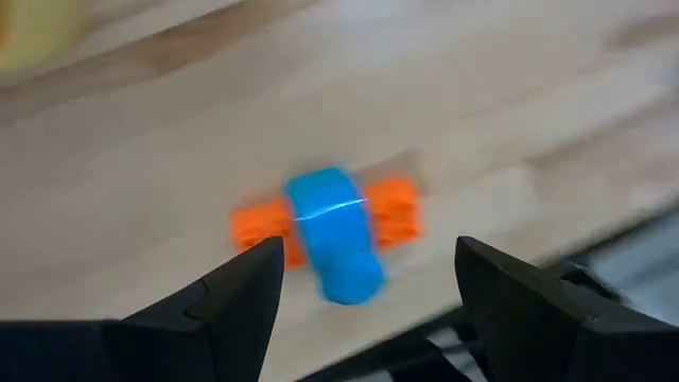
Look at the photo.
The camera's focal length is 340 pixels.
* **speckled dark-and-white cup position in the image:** no speckled dark-and-white cup in this image
* **line length the surface at column 298, row 38 to the orange block near column 258, row 222:** 9 centimetres
* **Euclidean the surface at column 267, row 271–the blue block near column 334, row 233:** 7 centimetres
